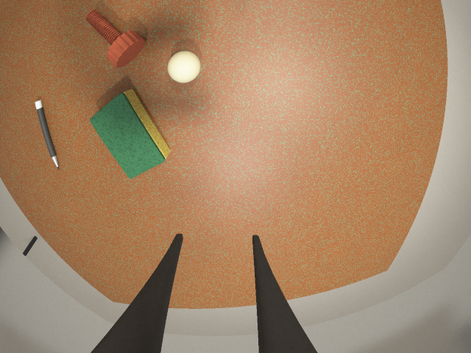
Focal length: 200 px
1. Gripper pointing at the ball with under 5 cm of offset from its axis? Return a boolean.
false
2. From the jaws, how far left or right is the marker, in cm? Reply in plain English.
Just about 34.3 cm to the left.
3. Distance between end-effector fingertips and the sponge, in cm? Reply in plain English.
Distance is 21.3 cm.
